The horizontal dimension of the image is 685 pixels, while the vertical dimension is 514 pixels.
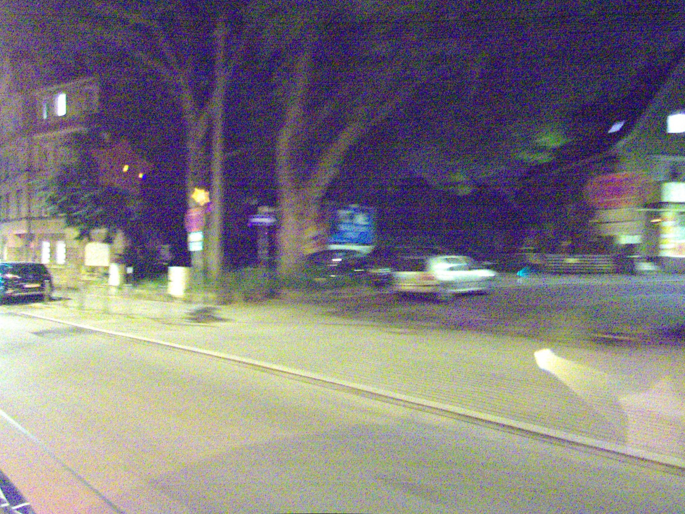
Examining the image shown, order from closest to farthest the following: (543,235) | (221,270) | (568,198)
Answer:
1. (221,270)
2. (568,198)
3. (543,235)

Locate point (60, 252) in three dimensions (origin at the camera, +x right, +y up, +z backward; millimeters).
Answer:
(-18594, 317, -27381)

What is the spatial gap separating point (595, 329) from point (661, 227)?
24.1m

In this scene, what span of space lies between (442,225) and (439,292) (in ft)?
69.2

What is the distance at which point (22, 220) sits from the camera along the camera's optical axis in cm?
2822

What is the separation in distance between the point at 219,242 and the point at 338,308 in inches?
206

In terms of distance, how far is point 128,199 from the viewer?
1832 centimetres

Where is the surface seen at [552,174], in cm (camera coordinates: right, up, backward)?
(1512, 575, -3151)

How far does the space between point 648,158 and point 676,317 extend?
63.0 feet

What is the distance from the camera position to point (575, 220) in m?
28.9

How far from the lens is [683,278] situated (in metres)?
20.3

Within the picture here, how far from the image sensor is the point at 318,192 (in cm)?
1489

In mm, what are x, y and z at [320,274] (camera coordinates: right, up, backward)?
(-807, -600, -15313)

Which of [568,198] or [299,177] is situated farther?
[568,198]

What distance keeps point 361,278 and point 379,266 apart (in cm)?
169

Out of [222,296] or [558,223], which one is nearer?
[222,296]

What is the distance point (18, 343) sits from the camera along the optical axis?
8128 millimetres

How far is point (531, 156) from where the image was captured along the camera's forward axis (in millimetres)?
18503

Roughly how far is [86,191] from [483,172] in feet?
62.5

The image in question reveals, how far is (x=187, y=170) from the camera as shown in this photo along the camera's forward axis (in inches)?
841

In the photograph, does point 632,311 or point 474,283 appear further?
point 474,283

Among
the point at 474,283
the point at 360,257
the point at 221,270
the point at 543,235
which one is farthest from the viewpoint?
the point at 543,235

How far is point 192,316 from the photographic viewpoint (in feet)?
38.5
